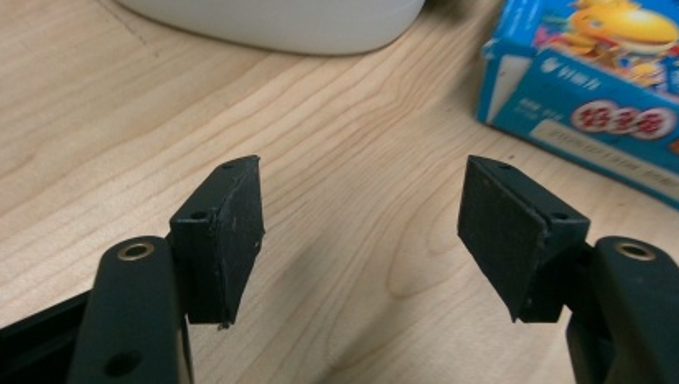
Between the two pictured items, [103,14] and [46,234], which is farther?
[103,14]

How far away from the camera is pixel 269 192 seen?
0.137 meters

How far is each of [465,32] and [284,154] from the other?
124mm

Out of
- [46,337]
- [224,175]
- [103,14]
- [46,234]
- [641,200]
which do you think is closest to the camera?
[46,337]

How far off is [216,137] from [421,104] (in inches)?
3.59

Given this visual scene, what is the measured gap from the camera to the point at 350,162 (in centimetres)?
14.6

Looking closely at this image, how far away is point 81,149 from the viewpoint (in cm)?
14.0

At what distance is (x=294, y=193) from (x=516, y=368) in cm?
9.4

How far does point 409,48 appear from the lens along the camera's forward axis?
182mm

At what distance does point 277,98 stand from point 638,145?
5.71 inches

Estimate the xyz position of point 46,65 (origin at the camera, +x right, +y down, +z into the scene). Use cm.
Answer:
(-13.1, -5.7, 15.9)

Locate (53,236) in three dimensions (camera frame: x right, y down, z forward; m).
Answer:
(-0.099, 0.015, 0.122)

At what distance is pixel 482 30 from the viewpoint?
0.637 feet

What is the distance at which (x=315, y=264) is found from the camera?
0.408ft

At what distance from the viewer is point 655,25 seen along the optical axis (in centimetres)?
15.7

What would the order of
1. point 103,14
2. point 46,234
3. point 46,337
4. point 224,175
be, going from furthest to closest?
point 103,14
point 46,234
point 224,175
point 46,337

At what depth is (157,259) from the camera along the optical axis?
6.6 centimetres

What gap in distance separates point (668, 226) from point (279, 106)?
16.6cm

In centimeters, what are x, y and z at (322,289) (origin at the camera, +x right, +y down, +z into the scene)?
(-0.6, 3.3, 12.0)

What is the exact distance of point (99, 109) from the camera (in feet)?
0.491

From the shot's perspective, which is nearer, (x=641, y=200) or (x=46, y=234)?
(x=46, y=234)

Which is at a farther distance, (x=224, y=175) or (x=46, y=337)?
(x=224, y=175)

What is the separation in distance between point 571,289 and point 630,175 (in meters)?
0.112
